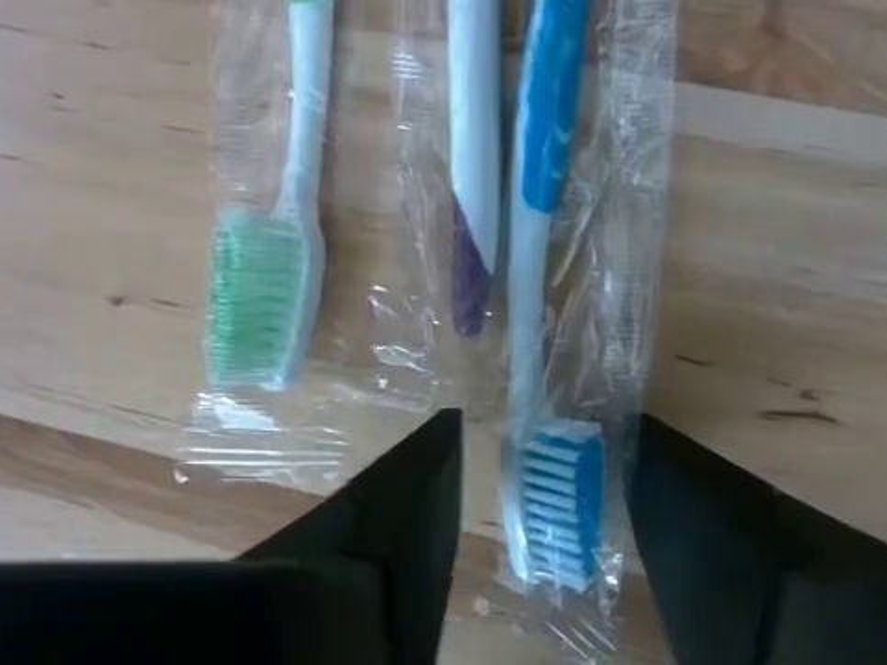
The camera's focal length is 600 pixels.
**How far should you strafe to line up with the blue brush at <555, 508> (meters)?**
Left: 0.002 m

**Exercise: find the lateral displacement from the fingertips to the wrapped toothbrushes at <538, 259>. I need it in meters.**
Left: 0.005 m

**how far is the wrapped toothbrushes at <538, 259> off the gripper line vertically in the hand cam
I need it in meters.**
Up: 0.034 m

**Quick one: depth of the wrapped toothbrushes at <538, 259> (meters)?**
About 0.098 m

